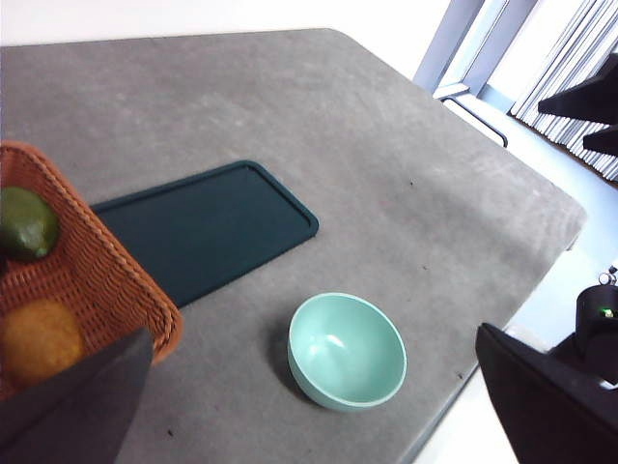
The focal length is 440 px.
Prompt: is point <372, 31> nearer to camera compared to point <580, 26>
Yes or no?
Response: Yes

Prompt: Looking at this photo, what's the depth of point <600, 378>? (in centimetres) A rough figure will do. Say it as you would aloud.
Response: Forty-eight centimetres

Prompt: How far into the scene is point <36, 436>, counting from the camera? (in centimetres) A rough figure will do. Say it as you would aloud.
Response: Eight centimetres

Prompt: Point <266, 29> or point <394, 197>: which one is nearer the camera?
Response: Point <394, 197>

Prompt: the depth at point <236, 125>? (in centimetres) A rough figure will do. Say it as you would aloud.
Response: Seventy-one centimetres

Prompt: What is the distance between point <372, 31> and point <394, 197>, measured point to point? (in centimetres) A rough figure will do. Say it as you would aloud.
Response: Eighty-five centimetres

Prompt: What distance is there between point <236, 125> and point <36, 436>? (in centimetres) A rough figure will do. Say it as you would aloud.
Response: Sixty-seven centimetres

